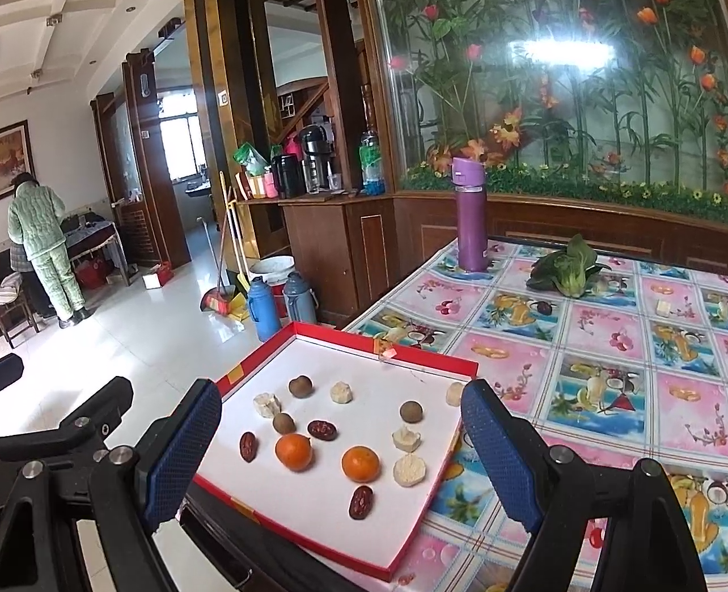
Which sits closer to the camera, the spot at (x=387, y=307) or the spot at (x=67, y=257), in this frame? Format: JSON
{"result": "spot at (x=387, y=307)"}
Which sits closer to the camera, the spot at (x=80, y=349) or the spot at (x=80, y=70), in this frame? Format: JSON
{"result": "spot at (x=80, y=349)"}
Which sits closer to the camera, the spot at (x=114, y=160) or the spot at (x=313, y=211), in this frame? Format: JSON
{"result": "spot at (x=313, y=211)"}
From this vantage point, how far off is the spot at (x=336, y=265)? Give it in metres. Format: JSON
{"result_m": 1.82}
